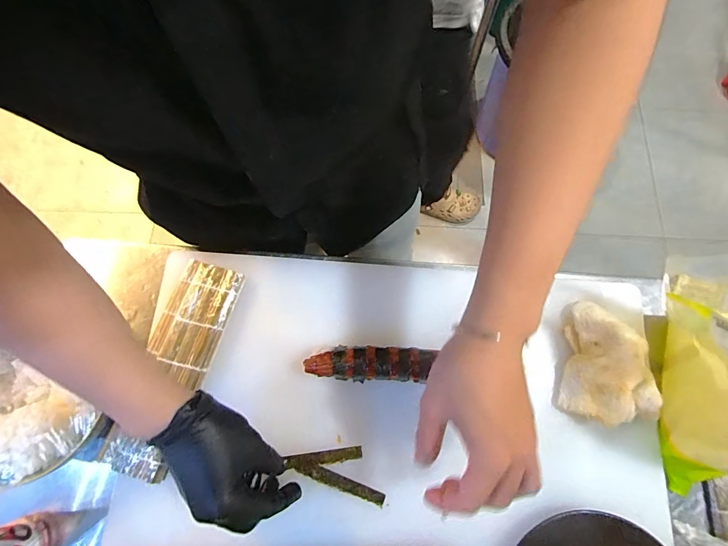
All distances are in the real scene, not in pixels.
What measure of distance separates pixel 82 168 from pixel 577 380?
171.0 centimetres

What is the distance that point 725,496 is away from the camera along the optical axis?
40.7 centimetres

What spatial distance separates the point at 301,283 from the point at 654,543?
1.528ft

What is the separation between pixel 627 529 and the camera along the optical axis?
381mm

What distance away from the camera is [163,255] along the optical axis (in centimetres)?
49.5

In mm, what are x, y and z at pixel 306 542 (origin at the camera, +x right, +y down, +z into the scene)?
(-59, 279, 382)

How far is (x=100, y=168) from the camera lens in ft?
4.69

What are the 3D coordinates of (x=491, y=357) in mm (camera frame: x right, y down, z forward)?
(96, 63, 277)

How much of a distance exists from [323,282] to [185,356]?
0.586 ft

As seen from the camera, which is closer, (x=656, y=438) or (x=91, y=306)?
(x=91, y=306)

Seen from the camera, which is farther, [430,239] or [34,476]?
[430,239]

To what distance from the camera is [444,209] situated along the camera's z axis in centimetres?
139.1

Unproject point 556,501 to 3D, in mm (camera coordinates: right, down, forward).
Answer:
(209, 248, 401)

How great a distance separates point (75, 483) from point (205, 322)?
254 millimetres

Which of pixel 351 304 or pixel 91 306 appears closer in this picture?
pixel 91 306

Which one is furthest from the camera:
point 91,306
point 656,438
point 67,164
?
point 67,164

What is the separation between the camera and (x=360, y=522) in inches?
15.32

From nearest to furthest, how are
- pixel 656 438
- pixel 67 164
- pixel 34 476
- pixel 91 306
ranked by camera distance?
pixel 91 306 → pixel 34 476 → pixel 656 438 → pixel 67 164

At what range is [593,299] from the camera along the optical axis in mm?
454

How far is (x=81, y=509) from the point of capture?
0.43m

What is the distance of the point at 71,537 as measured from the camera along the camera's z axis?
415 millimetres

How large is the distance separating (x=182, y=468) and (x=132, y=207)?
4.620 ft

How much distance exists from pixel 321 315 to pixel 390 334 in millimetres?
88
